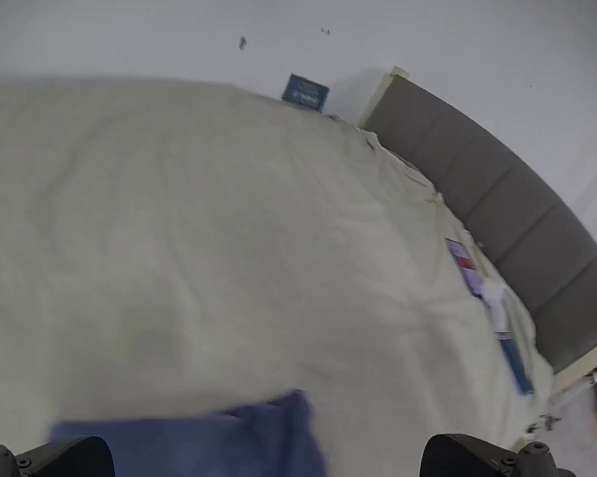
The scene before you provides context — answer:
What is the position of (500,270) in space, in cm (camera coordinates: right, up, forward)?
(53.6, -5.6, 64.1)

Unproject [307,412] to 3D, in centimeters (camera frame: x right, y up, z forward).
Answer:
(1.1, -15.9, 23.0)

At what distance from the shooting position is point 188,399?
19.7 centimetres

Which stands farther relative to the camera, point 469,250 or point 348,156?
point 348,156

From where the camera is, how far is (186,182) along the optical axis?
0.401 metres

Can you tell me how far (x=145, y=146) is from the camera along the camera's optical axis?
1.413 ft

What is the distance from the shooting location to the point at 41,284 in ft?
0.652

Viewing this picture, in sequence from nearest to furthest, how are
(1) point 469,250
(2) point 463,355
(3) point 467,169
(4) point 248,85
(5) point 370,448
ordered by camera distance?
(5) point 370,448 < (2) point 463,355 < (1) point 469,250 < (3) point 467,169 < (4) point 248,85

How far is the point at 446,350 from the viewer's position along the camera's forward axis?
0.394m

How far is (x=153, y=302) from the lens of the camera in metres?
0.246

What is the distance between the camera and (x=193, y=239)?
0.328m

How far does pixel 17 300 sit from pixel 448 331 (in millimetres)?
589

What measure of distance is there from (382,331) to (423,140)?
793 millimetres

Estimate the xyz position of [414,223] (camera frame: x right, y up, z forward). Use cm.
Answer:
(27.4, 4.4, 64.9)

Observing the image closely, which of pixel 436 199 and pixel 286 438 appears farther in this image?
pixel 436 199

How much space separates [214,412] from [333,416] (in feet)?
0.395

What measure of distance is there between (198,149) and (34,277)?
1.173ft

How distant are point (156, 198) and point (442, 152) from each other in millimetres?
848

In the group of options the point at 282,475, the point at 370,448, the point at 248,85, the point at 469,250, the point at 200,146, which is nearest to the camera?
the point at 282,475

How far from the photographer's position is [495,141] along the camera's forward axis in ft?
2.265

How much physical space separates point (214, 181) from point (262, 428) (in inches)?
13.99

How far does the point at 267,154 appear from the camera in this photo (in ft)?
1.900

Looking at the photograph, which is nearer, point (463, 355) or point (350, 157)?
point (463, 355)
